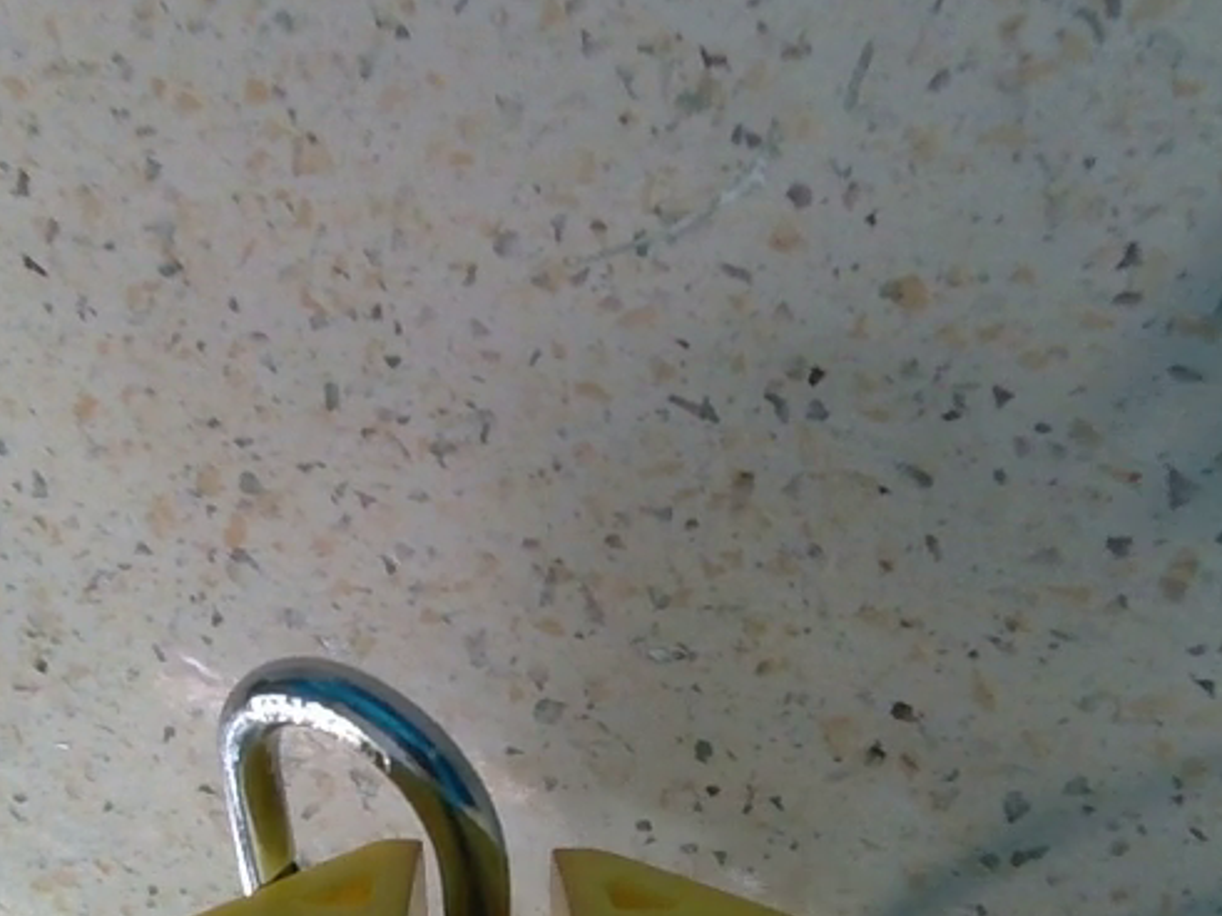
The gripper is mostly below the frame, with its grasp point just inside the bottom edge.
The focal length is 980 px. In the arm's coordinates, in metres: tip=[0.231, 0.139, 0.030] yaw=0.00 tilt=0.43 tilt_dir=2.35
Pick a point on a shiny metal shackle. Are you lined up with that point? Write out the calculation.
Shiny metal shackle: at (466, 822)
Going straight down, the gripper lands at: (493, 894)
Gap right in the picture: about 0.003 m
Gap up in the picture: about 0.015 m
Picture right, in the arm's axes = (cos(yaw), sin(yaw)) = (cos(0.00), sin(0.00)) = (1.000, 0.000)
Picture up, in the arm's axes = (-sin(yaw), cos(yaw)) = (0.000, 1.000)
Move = gap right * picture right + gap up * picture up = 0.003 * (1.000, 0.000) + 0.015 * (0.000, 1.000) = (0.003, 0.015) m
Goal = tip + move = (0.231, 0.139) + (0.003, 0.015) = (0.234, 0.154) m
Distance to move = sqrt(0.003^2 + 0.015^2) = 0.015 m
Lined up (within 0.02 m)? 0.015 < 0.02, so yes
